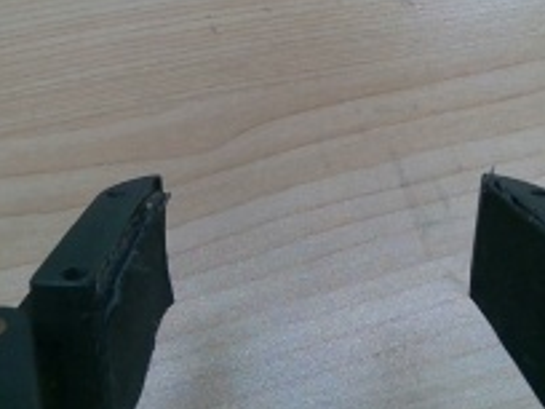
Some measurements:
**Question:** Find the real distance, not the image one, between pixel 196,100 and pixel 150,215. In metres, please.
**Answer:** 0.084 m.

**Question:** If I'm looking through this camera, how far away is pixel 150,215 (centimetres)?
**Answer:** 9.0 cm.

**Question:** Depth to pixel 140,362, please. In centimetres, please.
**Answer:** 8.4 cm.

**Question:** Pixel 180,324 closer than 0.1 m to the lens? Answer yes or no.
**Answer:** No.

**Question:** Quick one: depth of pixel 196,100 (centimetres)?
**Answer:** 16.7 cm.

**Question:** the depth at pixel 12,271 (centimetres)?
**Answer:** 14.4 cm.

